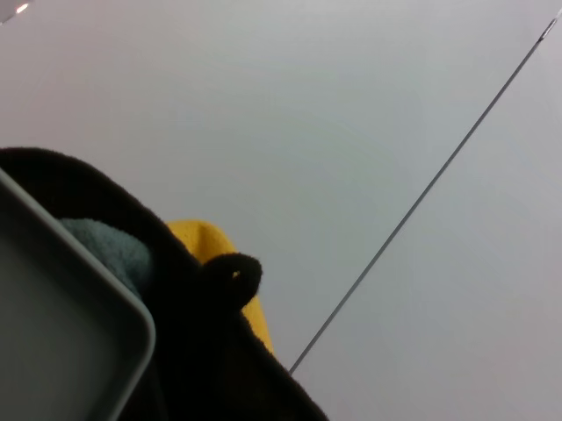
**how about the spot at (503, 122), is it farther than 100 centimeters from the camera
Yes or no?**
No

**Would you say the spot at (154, 32) sits under 30 centimeters away from the camera? Yes or no?**
No

**How far from the spot at (489, 65) is the spot at (117, 49)? Round it.**
~38 centimeters

**Quick one: depth of the spot at (117, 49)? Round it.**
~43 centimeters

**How far away does the spot at (278, 91) sit from the point where this was shot? Round it.**
~48 centimeters

**Let me know whether the spot at (489, 65) is farther from the camera than 100 centimeters. Yes or no?**
No

**From this vantage point, how far off is the spot at (470, 368)? Round it.**
~56 centimeters

